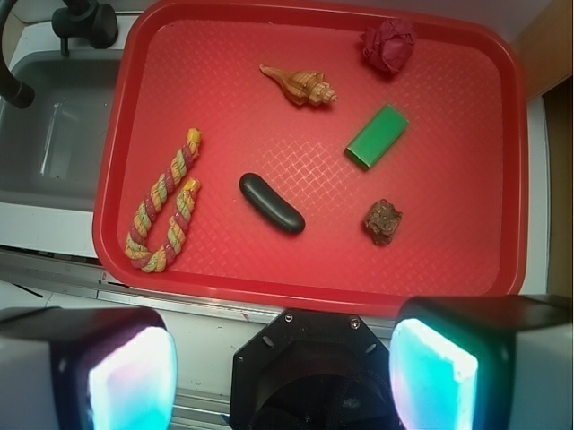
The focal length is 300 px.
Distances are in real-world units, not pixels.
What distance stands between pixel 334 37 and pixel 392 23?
0.201ft

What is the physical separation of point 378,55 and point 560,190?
234 millimetres

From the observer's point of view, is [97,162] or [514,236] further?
[97,162]

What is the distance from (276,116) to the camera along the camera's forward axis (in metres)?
0.294

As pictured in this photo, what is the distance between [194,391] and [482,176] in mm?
352

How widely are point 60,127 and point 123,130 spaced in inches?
3.92

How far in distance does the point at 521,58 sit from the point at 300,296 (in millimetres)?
339

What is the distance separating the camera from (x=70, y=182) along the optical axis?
0.307 meters

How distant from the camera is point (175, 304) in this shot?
11.07 inches

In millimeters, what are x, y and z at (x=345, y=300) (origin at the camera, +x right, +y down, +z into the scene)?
(65, 73, 264)

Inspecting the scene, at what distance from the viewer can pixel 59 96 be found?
0.326m

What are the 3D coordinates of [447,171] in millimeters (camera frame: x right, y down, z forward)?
(173, -47, 285)

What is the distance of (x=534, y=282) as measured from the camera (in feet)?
0.905

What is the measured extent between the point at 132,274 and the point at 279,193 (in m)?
0.158

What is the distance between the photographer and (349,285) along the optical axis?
0.908 ft

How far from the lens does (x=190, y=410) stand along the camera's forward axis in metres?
0.272

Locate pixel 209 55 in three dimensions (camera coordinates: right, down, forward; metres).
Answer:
(-0.066, -0.172, 0.303)

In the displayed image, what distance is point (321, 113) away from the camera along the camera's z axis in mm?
293

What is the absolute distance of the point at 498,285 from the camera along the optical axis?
27.0 centimetres
